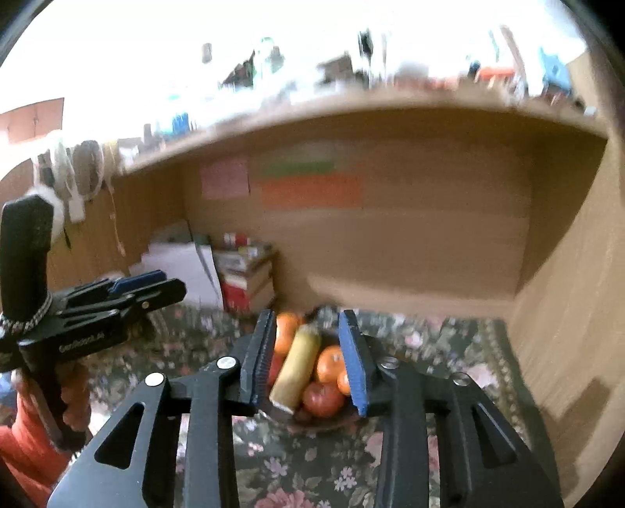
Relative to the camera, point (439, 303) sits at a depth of 40.6 cm.
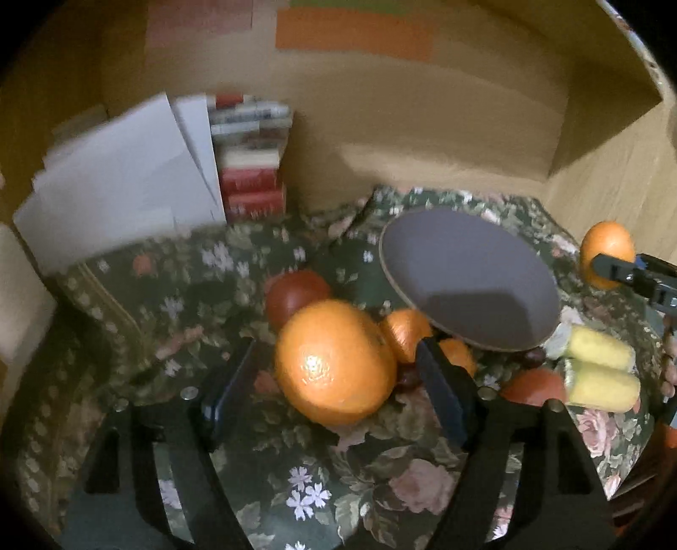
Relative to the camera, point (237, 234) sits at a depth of 21.6 cm.
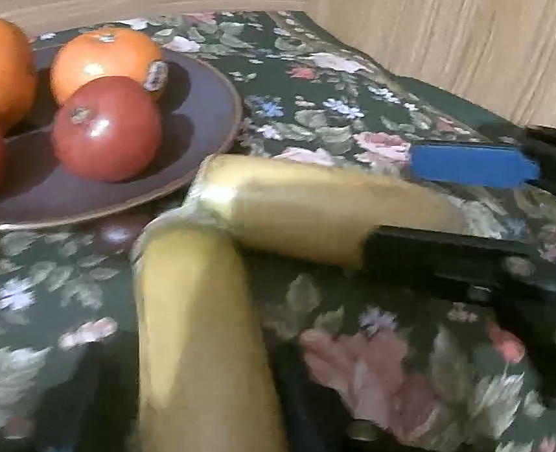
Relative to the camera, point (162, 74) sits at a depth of 19.6 cm.
